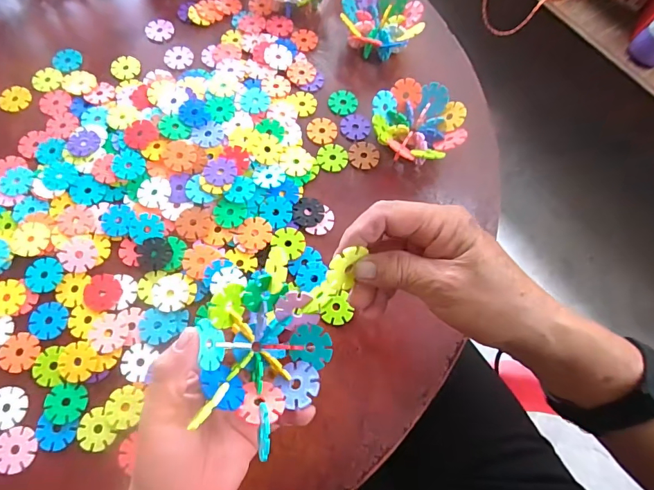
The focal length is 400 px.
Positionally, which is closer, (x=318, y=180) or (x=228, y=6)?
(x=318, y=180)

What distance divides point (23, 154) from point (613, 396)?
0.52 metres

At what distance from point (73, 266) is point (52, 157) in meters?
0.12

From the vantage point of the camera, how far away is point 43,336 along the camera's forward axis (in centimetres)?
32.4

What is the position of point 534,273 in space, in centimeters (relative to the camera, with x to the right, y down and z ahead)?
(46.2, 6.4, 91.8)

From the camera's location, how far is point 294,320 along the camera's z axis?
285 mm

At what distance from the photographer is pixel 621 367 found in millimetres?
222

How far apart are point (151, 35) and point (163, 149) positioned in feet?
0.53

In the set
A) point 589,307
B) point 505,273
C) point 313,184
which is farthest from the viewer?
point 589,307

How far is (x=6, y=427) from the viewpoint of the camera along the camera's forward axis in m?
0.30

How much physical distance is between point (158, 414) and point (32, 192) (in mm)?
275

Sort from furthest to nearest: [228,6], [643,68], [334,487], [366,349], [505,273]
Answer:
[643,68]
[228,6]
[366,349]
[334,487]
[505,273]

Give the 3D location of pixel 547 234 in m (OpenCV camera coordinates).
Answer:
(0.537, -0.025, 1.005)

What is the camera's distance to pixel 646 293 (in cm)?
92.6

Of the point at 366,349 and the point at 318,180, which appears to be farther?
the point at 318,180

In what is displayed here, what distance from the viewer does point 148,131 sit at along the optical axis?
1.266 ft

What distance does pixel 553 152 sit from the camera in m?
0.95

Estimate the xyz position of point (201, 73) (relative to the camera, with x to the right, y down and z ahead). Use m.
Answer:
(-0.139, -0.189, 0.429)

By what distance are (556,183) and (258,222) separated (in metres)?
0.86

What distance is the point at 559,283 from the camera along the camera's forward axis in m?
0.93

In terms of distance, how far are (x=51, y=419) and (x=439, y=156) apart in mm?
397

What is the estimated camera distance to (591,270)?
96.7 centimetres

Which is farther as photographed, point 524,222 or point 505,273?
point 524,222
